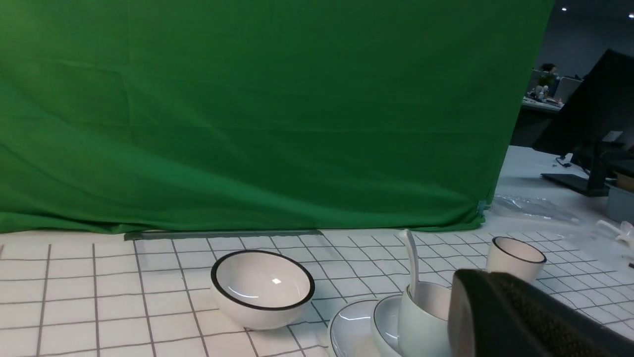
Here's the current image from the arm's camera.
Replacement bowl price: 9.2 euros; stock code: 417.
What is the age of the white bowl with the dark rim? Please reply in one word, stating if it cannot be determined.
Unknown
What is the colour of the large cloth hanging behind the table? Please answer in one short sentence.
The cloth is green.
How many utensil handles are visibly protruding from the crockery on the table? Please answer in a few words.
One utensil handle.
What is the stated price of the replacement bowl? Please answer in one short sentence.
The replacement bowl is priced at 9.2 euros.
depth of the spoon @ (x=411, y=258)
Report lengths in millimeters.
Its depth is about 460 mm.
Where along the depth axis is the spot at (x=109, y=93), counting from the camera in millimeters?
About 562 mm from the camera.
